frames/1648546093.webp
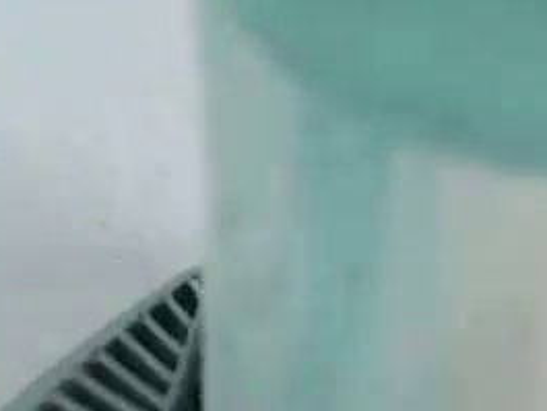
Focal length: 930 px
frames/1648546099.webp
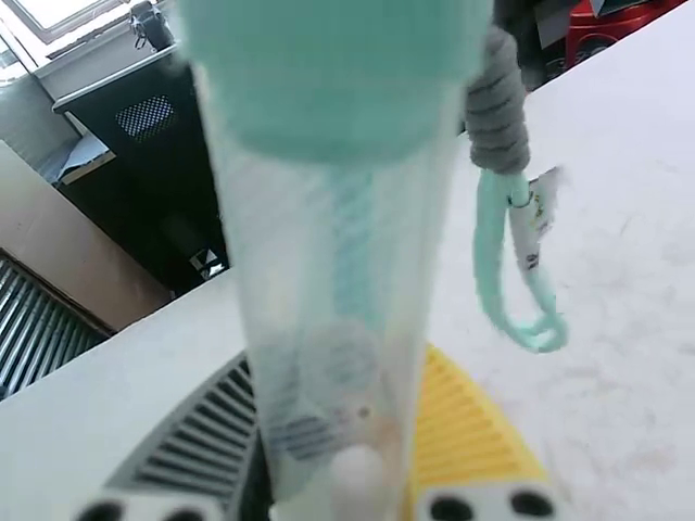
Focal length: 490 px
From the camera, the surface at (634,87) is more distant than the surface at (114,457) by 7.3 cm.
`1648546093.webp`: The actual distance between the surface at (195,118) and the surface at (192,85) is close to 1.6 cm.
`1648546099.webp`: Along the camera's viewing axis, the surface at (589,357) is 24.7 cm out.
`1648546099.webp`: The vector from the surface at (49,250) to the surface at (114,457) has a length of 85.9 cm.
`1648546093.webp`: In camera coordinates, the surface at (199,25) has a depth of 34.3 cm.
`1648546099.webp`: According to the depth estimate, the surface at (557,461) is 21.6 cm from the camera.
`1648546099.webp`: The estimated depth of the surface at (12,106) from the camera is 140.7 cm.
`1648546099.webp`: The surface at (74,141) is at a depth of 168.1 cm.
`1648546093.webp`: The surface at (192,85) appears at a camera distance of 32.6 cm.
